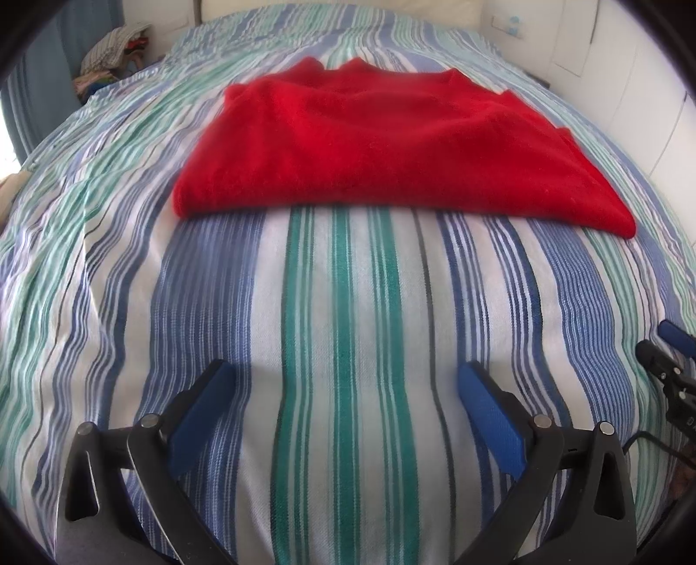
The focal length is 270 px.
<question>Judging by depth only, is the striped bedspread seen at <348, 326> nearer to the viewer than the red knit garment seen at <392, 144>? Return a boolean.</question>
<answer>true</answer>
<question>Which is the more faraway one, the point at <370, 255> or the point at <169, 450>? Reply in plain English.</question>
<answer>The point at <370, 255>, I'd say.</answer>
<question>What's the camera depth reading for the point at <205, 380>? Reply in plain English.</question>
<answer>The depth is 7.6cm.</answer>
